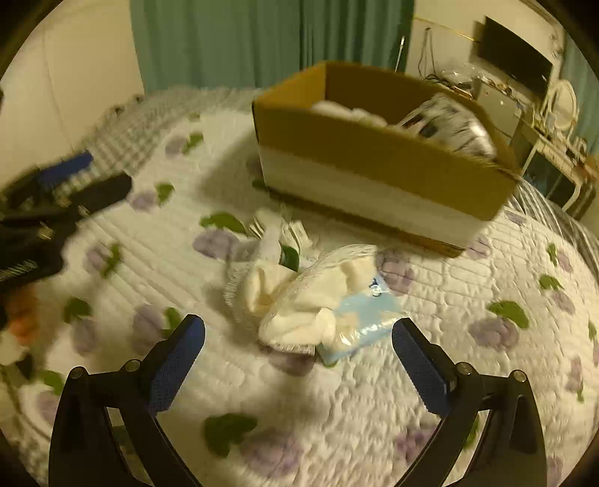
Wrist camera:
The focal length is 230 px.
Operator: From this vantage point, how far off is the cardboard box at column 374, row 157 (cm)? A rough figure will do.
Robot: 15 centimeters.
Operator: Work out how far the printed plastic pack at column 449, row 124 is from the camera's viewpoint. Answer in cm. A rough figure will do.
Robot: 15 centimeters.
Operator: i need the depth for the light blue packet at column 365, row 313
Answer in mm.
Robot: 173 millimeters.
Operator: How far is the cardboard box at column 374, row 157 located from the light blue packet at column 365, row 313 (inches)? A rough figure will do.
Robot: 5 inches.
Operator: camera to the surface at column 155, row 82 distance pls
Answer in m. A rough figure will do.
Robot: 0.65 meters.
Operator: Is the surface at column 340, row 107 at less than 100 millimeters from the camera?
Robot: No.
